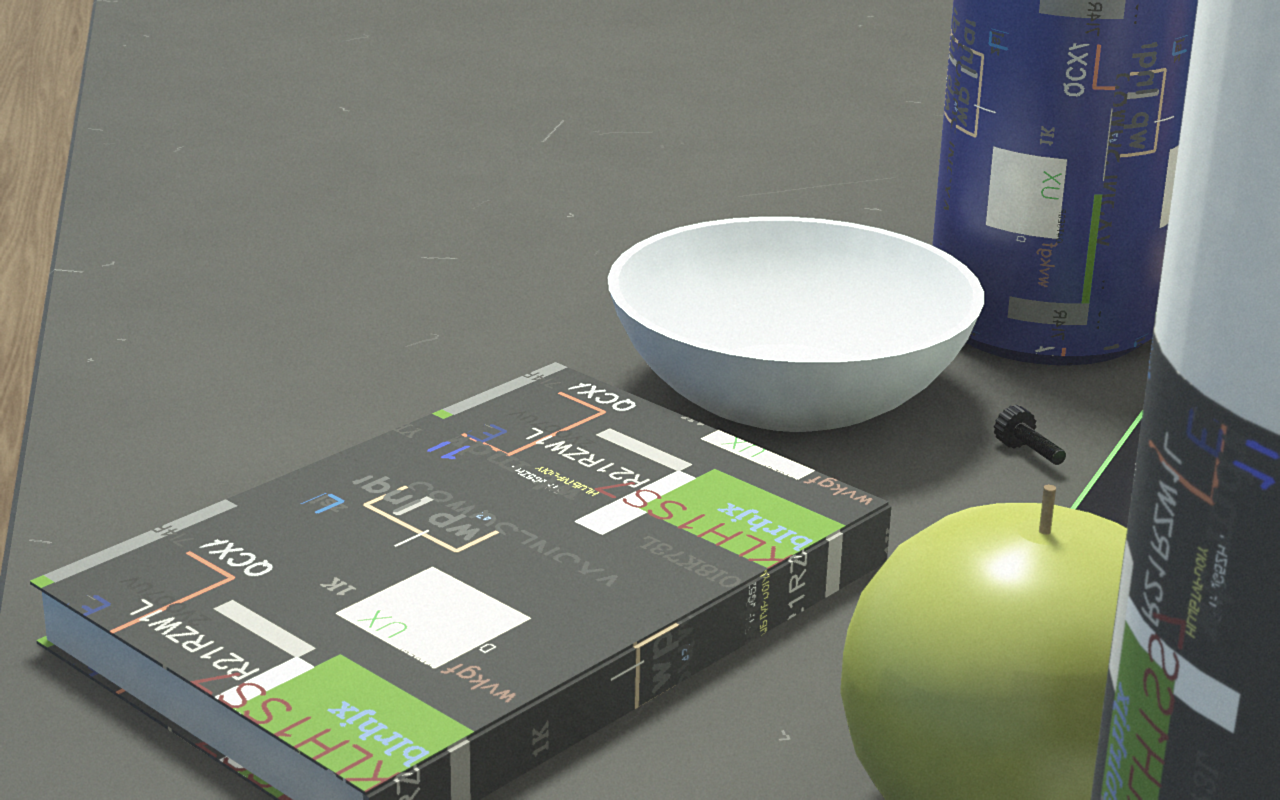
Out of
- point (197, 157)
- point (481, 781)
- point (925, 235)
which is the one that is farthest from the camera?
point (197, 157)

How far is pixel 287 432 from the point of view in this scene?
2.130ft

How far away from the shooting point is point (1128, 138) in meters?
0.667

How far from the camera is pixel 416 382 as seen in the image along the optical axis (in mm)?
682

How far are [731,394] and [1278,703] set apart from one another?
0.316 metres

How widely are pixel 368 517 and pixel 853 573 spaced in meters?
0.126

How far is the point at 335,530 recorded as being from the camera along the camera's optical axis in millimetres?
561

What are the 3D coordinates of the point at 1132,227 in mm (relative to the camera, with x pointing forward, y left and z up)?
(682, -151, 53)

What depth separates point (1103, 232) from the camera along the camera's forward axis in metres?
0.679

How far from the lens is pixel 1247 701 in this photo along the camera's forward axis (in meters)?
0.328

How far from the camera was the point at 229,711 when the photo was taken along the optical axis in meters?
0.493

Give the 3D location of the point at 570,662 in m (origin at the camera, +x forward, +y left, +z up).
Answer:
(0.508, 0.016, -0.060)

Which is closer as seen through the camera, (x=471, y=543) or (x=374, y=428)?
(x=471, y=543)

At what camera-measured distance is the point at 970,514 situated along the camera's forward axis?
1.536 ft

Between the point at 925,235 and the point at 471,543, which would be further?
the point at 925,235

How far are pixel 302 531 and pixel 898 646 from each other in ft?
0.583

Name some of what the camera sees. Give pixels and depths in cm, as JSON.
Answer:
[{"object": "bowl", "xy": [794, 314], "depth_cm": 70.9}, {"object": "book", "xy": [459, 591], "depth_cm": 53.5}]

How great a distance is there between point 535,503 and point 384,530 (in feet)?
0.133
